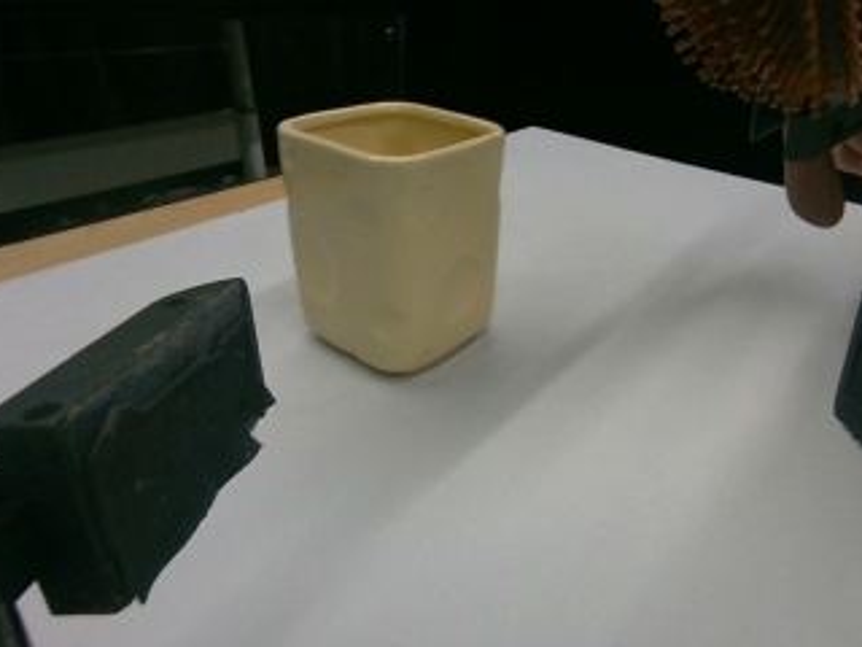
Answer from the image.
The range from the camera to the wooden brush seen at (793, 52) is 8 inches.
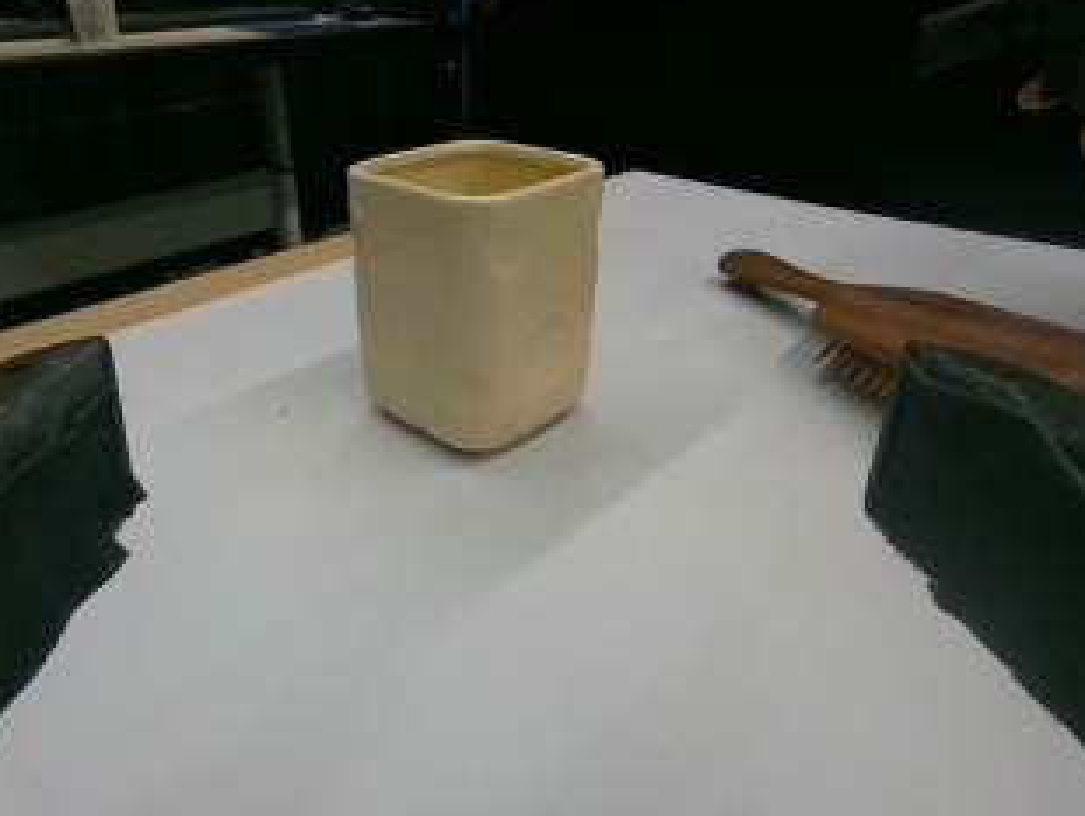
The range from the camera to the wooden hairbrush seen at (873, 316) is 13 inches.
